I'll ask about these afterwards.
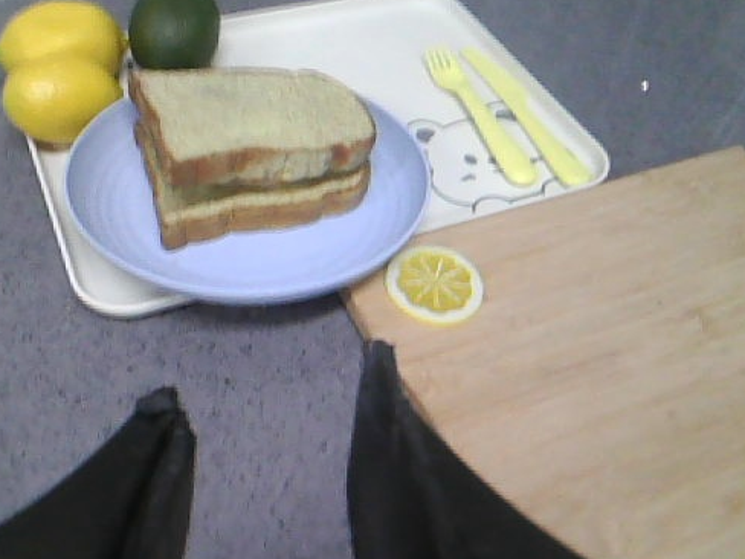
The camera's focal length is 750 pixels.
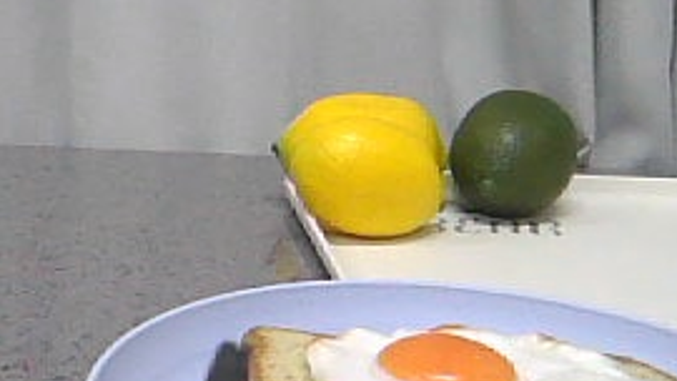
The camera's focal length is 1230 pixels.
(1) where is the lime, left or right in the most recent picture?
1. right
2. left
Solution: 1
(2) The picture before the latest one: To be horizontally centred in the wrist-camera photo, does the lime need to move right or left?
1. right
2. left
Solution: 1
